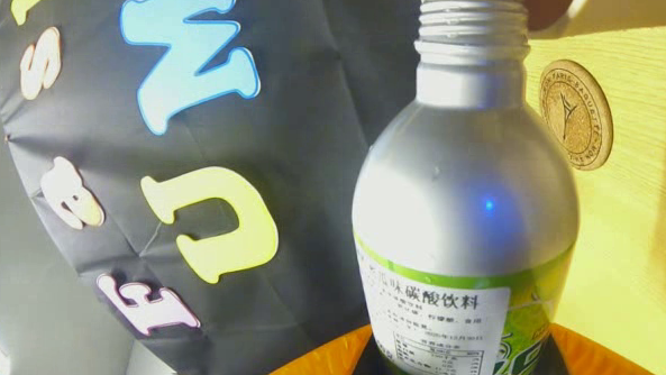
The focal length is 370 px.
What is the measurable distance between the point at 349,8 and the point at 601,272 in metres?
0.64

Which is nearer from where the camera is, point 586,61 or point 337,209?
point 586,61

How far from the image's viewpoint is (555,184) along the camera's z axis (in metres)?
0.07

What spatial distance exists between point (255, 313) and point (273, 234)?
11.77 inches

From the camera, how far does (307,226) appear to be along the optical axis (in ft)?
2.65

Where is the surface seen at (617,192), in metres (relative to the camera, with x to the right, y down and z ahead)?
(0.219, 0.005, 0.226)

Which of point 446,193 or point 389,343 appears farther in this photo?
point 389,343

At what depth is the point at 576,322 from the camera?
37.0 centimetres

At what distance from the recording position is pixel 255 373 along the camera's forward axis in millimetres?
1059

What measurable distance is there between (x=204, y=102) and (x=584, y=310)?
782mm

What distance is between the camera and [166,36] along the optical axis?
26.78 inches

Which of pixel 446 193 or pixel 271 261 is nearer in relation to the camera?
pixel 446 193

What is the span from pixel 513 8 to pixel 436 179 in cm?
5.0

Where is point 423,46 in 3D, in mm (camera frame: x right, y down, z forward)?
(19, -38, 79)

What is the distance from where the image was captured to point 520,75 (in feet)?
0.25

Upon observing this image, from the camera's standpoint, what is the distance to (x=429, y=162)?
77 millimetres

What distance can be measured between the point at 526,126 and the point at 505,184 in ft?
0.06

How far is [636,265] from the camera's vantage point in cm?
22.5

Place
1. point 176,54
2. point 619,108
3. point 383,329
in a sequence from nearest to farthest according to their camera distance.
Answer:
point 383,329
point 619,108
point 176,54

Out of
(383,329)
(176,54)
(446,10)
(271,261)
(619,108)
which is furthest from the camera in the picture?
(271,261)

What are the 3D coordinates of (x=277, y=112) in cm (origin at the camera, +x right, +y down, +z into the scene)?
(-11.6, -16.5, 71.9)

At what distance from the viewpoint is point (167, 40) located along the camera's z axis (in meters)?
0.68

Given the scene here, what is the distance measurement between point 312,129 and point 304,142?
3.3 cm
